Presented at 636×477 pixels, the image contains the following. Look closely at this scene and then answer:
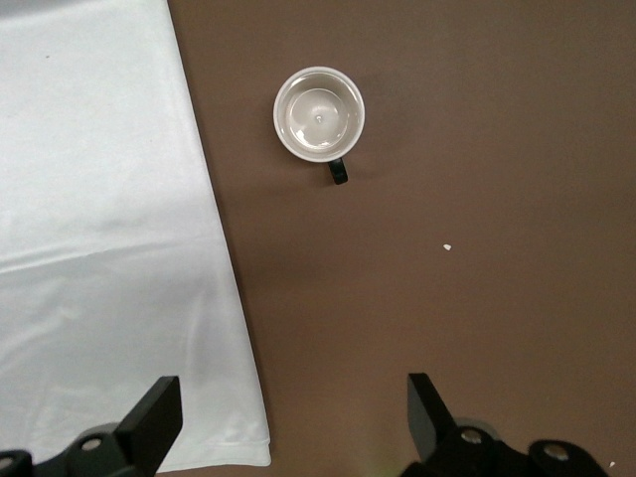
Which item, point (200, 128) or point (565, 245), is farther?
point (565, 245)

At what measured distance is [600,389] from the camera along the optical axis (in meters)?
0.58

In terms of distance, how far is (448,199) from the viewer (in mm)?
501

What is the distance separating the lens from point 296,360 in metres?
0.57

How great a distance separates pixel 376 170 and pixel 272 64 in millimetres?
180

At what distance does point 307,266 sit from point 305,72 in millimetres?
245

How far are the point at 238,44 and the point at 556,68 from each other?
0.38m

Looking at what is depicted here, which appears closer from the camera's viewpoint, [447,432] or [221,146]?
[447,432]

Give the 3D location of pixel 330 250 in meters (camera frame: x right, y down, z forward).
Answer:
(0.013, 0.015, 0.521)

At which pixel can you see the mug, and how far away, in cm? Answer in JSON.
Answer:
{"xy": [318, 113], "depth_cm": 47.4}

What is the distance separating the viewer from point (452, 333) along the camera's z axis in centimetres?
55.3

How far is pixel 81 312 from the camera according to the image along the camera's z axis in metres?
0.55

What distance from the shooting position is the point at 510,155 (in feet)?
1.60

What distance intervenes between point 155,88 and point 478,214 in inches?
17.28

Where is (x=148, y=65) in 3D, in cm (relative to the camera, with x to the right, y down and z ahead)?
(-20.7, -21.1, 45.9)

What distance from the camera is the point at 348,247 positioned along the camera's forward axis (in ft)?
1.70

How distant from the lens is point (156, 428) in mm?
127

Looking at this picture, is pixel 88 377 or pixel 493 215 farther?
pixel 88 377
